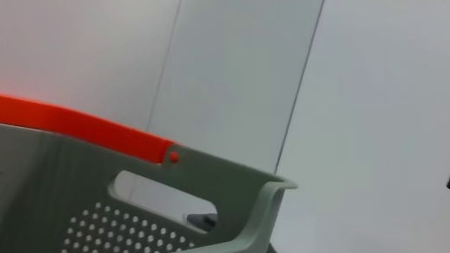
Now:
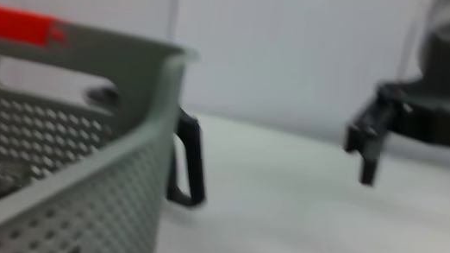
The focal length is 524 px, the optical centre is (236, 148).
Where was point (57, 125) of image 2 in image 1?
[157, 240]
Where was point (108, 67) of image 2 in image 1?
[212, 191]
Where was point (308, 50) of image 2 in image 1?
[410, 217]
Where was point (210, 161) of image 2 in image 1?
out of view
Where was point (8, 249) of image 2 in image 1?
out of view
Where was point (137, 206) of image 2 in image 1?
out of view
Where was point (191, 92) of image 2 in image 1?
[286, 243]
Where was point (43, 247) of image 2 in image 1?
out of view
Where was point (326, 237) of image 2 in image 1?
out of view
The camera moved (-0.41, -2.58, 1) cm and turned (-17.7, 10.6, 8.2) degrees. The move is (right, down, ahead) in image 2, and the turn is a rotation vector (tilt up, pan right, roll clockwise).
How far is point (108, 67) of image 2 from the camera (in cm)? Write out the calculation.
Match in image 1: (212, 191)
Lens distortion: small
Corrected for the turn = (212, 191) rotated by (17.7, -10.6, -8.2) degrees = (106, 36)
Shift in y = 36 - 67 = -31 px
Pixels from centre = 36 - 148 = -112 px
Depth = (focal length × move down - pixels from centre × move ahead) / shift = (524 × (-2.58) - (-112) × 1) / (-31) = (-1351.92 - (-112)) / (-31) = -1239.92 / (-31) = 40.0 cm
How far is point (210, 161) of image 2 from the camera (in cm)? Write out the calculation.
Match in image 1: out of view, so can't triangulate
Estimated depth ≈ 70.5 cm
